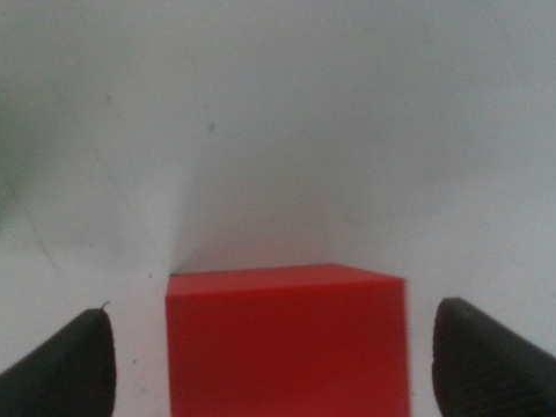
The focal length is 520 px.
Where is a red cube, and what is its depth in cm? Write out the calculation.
Location: (285, 342)
Edge pixels: (168, 340), (407, 340)
Size in the image = 407 − 168 = 239 px
Real size ≈ 5.3 cm
Depth = focal length × real size / size in the image = 520 × 5.3 / 239 = 11.5 cm
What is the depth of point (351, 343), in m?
0.111
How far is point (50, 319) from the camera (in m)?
0.151
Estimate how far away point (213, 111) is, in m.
0.164
